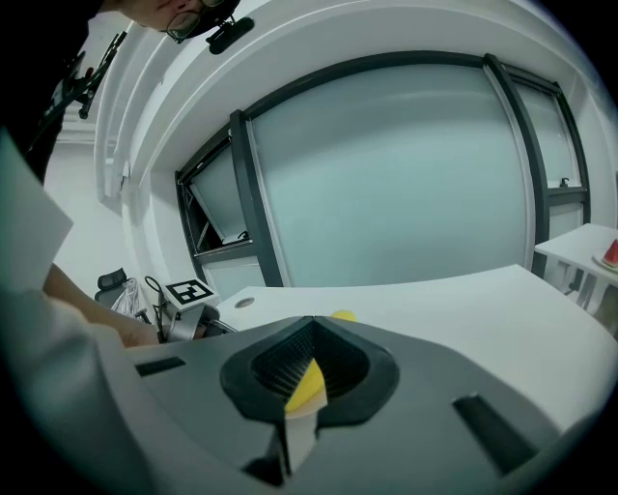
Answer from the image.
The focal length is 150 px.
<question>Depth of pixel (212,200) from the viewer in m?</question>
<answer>1.041 metres</answer>
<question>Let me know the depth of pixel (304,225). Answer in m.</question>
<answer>0.737 metres</answer>
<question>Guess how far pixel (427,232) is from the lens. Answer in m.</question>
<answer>0.542 metres</answer>
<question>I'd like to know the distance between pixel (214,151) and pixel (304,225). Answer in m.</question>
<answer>0.809 metres</answer>
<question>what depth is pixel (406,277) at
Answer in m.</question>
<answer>0.620 metres</answer>
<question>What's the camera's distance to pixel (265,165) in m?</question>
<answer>0.732 metres</answer>
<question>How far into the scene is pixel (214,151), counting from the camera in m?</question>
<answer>0.772 metres</answer>
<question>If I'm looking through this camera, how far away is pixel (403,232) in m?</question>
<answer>0.582 metres</answer>
